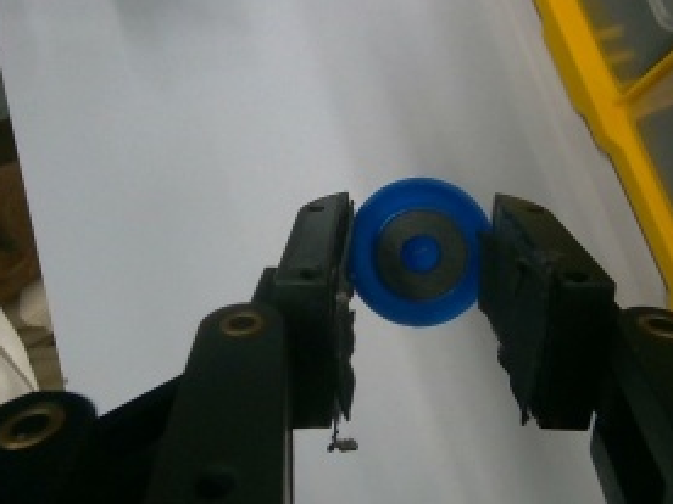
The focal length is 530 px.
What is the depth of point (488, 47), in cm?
31.1
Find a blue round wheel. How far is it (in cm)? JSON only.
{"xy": [420, 220], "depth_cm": 8.8}
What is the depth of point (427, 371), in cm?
27.6
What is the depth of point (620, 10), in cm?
25.4
